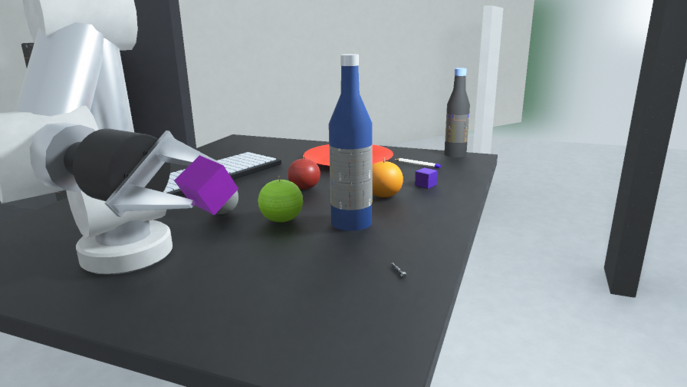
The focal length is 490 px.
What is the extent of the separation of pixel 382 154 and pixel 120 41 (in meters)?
0.759

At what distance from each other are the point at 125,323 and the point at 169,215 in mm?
368

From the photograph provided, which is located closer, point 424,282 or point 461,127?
point 424,282

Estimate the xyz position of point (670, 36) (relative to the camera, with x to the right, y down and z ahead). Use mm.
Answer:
(1277, -613, 1896)

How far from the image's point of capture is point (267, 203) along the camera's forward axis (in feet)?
2.860

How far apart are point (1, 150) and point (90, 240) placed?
0.812 feet

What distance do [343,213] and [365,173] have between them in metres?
0.080

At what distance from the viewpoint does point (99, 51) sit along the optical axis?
65.9 cm

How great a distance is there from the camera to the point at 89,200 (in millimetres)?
686

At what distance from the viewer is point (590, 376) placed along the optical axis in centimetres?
177.7

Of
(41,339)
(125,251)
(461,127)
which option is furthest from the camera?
(461,127)

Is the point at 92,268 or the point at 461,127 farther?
the point at 461,127

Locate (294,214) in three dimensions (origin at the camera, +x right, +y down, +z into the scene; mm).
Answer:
(-91, 39, 889)

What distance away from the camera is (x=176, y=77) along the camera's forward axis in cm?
210.6

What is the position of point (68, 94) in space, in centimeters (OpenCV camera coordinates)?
(-34.8, -12.6, 61.4)

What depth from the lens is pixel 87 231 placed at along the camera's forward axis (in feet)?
2.328

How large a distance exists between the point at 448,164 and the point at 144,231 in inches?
30.32

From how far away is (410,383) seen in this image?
503mm

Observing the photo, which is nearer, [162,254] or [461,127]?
[162,254]

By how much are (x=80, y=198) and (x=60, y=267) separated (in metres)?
0.141

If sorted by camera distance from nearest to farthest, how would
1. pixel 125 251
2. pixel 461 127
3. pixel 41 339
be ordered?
pixel 41 339
pixel 125 251
pixel 461 127

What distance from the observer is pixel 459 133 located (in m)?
1.291

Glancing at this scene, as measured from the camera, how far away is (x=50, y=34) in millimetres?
622
